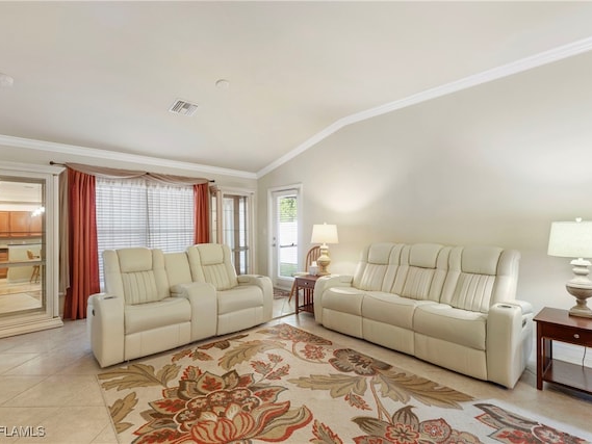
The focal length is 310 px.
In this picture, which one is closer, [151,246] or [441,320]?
[441,320]

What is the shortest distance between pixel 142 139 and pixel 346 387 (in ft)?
13.3

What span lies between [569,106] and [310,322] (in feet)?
11.6

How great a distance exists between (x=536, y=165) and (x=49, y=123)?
527cm

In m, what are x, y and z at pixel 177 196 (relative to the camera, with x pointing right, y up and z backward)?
(-2.03, 0.45, -5.38)

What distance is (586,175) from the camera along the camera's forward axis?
2.65 metres

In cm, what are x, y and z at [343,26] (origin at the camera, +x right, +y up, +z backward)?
(39, 160, -252)

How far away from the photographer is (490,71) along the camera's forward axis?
3118mm

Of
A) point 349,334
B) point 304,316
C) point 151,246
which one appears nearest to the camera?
point 349,334

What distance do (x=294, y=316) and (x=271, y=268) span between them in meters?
1.94

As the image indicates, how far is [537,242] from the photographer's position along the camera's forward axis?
291cm

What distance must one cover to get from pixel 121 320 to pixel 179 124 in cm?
254

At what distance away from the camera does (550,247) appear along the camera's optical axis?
7.87 feet

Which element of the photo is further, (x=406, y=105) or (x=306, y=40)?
(x=406, y=105)

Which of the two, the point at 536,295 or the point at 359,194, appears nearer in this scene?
the point at 536,295

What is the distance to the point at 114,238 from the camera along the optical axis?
15.4 ft

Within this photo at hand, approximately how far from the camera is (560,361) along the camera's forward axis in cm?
267

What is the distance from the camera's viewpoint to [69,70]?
9.50ft

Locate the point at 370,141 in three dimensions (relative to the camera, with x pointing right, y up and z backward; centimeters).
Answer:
(106, 113, -433)

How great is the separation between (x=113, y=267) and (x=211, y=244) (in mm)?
1222

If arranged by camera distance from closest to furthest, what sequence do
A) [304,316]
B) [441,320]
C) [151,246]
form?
[441,320], [304,316], [151,246]

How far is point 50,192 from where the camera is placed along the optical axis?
3.84 m

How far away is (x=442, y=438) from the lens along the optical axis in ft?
5.91
